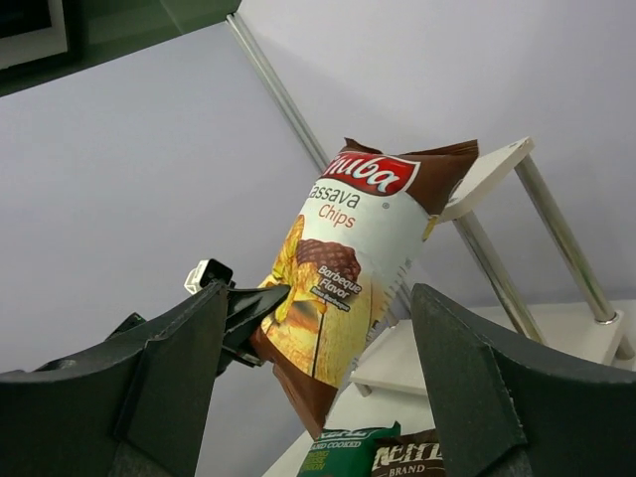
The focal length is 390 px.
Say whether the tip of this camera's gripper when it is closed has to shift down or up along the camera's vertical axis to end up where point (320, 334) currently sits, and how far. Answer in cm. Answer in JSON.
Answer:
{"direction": "down", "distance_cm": 5.7}

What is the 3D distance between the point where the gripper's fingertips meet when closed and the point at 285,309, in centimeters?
20.5

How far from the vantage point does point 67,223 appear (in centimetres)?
75.9

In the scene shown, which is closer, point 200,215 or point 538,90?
point 538,90

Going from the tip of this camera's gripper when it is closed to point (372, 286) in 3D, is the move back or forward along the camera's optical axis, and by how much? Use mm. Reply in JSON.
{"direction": "forward", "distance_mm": 181}

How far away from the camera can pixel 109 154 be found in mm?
815

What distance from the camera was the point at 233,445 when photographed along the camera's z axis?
0.823 metres

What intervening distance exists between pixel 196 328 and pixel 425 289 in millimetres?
76

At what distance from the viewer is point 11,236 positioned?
71.4 cm

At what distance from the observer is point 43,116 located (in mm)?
771

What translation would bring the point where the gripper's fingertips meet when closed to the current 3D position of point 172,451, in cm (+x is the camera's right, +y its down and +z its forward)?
(-3.6, 3.3, -5.2)

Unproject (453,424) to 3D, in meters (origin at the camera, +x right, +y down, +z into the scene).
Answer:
(0.035, 0.048, 0.101)

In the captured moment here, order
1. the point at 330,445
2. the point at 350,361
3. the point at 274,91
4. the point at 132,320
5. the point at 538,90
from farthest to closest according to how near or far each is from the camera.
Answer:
1. the point at 274,91
2. the point at 330,445
3. the point at 538,90
4. the point at 132,320
5. the point at 350,361

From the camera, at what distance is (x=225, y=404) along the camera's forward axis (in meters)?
0.830

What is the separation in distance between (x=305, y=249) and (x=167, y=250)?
22.66 inches

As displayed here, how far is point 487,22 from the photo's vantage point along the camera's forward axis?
1.958 feet

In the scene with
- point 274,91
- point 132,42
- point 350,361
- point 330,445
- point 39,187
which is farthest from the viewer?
point 132,42

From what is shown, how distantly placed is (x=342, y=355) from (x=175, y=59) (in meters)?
0.877

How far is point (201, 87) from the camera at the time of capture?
3.068 ft

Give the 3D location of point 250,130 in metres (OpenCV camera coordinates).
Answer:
(-0.178, -0.281, 0.975)

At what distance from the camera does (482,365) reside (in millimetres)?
83

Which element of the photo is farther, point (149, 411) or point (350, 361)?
point (350, 361)

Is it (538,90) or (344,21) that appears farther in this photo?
(344,21)

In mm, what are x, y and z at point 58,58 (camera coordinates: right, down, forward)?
(-1450, -1015, 2114)

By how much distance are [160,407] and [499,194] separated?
2.500ft

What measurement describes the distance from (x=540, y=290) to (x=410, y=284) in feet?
1.171

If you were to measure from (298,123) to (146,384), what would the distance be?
99.8 centimetres
